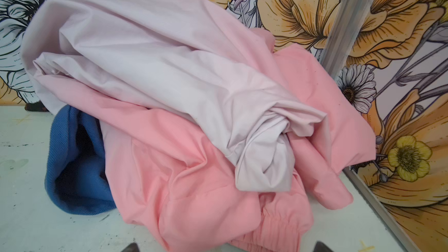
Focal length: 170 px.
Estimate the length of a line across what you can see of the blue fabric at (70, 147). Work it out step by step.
True size ≈ 11.3 cm
Opposite edges: (63, 107), (83, 214)
Apparent size = √((83 − 63)² + (214 − 107)²) = 109 px
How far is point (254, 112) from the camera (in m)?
0.144
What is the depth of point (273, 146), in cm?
14.5
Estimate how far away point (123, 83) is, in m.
0.186
